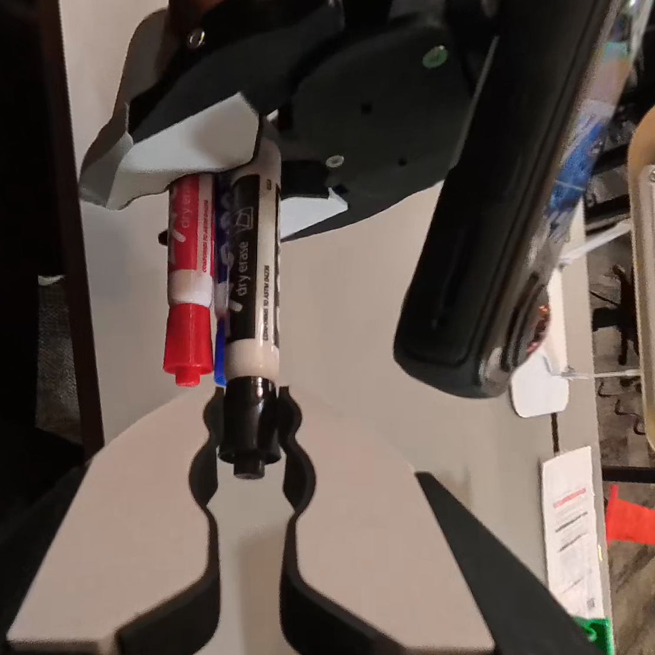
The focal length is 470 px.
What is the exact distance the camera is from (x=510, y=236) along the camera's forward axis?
0.382ft

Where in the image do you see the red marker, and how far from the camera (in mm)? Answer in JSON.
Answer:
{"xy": [191, 268], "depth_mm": 172}

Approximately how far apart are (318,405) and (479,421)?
1.387ft

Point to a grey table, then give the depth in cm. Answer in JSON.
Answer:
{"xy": [362, 281], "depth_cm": 39.5}

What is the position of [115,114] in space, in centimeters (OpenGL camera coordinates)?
(-7.3, 7.0, -16.8)

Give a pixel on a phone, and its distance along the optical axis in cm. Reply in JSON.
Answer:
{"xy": [513, 159], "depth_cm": 11.9}

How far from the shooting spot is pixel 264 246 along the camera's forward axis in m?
0.160

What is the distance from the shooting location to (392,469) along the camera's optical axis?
3.78 inches

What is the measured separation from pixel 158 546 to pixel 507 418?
538mm

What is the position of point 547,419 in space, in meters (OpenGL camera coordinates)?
(0.270, -0.125, -0.630)

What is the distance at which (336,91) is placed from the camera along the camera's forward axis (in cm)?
14.4

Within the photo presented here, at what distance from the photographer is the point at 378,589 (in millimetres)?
68

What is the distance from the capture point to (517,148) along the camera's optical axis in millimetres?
120

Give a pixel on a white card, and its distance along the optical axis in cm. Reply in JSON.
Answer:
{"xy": [569, 524], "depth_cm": 63.9}

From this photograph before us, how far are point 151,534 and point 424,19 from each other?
0.129 meters

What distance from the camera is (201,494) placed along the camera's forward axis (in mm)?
92

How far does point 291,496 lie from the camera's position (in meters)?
0.105

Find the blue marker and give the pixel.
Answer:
[219, 341]

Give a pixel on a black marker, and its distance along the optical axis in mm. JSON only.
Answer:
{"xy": [255, 268], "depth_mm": 155}
